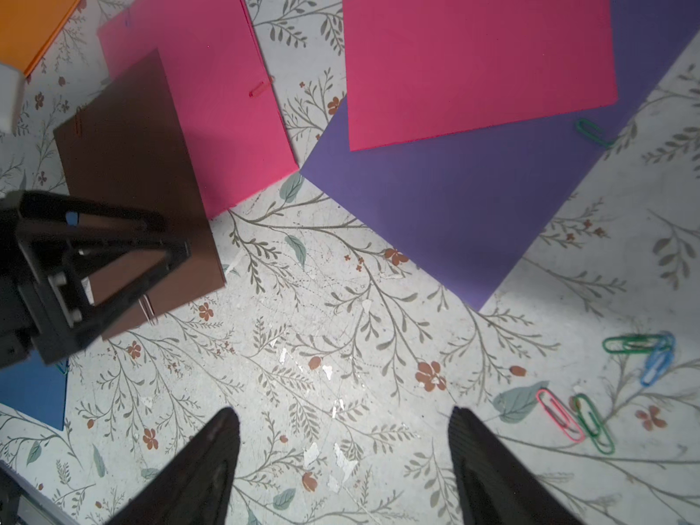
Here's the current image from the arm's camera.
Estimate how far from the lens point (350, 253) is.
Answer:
20.3 cm
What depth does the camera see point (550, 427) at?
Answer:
16.7 cm
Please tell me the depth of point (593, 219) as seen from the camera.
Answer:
16.1 cm
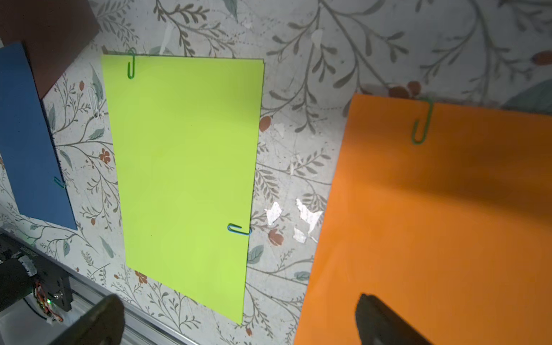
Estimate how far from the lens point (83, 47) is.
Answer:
19.7 cm
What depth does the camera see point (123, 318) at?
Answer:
8.9 cm
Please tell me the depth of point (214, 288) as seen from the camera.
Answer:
22.1 cm
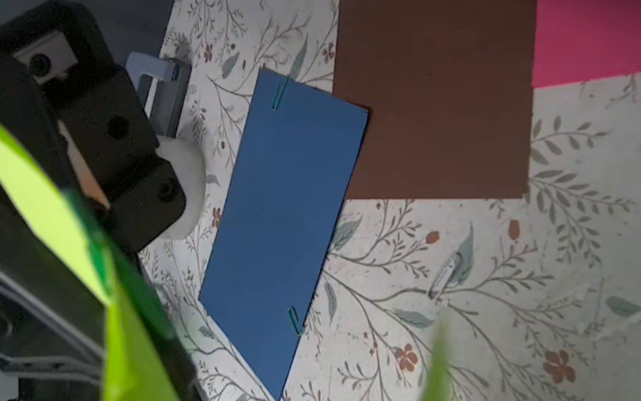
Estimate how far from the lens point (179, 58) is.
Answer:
59.8 cm
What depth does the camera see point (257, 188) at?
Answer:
44.5 cm
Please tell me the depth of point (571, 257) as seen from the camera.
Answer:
24.2 cm
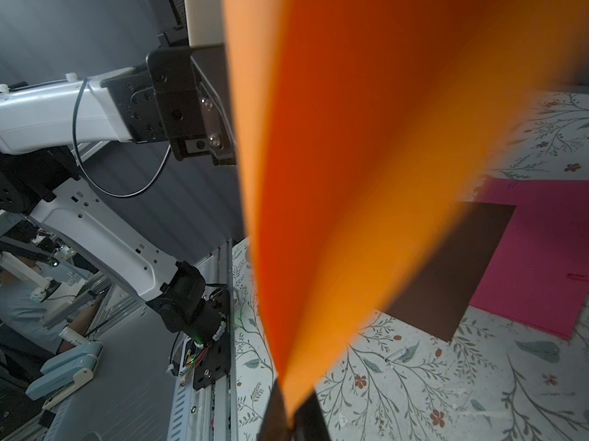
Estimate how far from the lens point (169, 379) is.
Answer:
53.2 cm
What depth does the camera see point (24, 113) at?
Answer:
31.1 cm
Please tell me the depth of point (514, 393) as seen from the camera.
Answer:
25.4 cm
